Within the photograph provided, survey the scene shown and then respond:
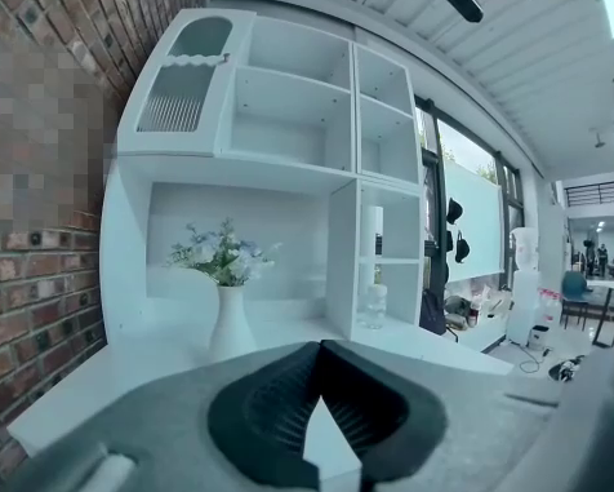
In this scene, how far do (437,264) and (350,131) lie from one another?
1.463m

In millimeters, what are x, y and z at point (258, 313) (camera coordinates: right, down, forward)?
(-180, 247, 693)

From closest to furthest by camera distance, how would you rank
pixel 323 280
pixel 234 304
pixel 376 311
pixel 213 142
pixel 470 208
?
pixel 234 304 → pixel 213 142 → pixel 376 311 → pixel 323 280 → pixel 470 208

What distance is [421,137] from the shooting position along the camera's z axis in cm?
154.2

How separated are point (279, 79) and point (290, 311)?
0.816m

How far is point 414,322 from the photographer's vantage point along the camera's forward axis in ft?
2.052

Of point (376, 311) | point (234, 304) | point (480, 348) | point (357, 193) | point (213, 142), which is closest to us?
point (234, 304)

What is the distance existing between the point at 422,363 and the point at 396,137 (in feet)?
2.987

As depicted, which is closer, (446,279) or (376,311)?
(376,311)

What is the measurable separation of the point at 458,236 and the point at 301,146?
1.840 metres

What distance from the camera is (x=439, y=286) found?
1.462 meters

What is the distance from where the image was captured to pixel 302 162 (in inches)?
30.15

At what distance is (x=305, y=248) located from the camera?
2.723 feet

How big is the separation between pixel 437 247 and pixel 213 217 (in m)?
1.670

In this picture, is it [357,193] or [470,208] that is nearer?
[357,193]

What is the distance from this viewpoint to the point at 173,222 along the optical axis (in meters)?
0.676

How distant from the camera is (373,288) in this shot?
622 mm

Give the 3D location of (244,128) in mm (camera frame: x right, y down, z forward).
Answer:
(-253, -466, 696)

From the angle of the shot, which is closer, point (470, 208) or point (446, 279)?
point (446, 279)

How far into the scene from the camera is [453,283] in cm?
172.6

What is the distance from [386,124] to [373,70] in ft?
0.988

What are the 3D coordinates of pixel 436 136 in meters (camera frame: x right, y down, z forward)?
(1.204, -1.042, 1.469)

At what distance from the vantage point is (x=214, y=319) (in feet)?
2.134
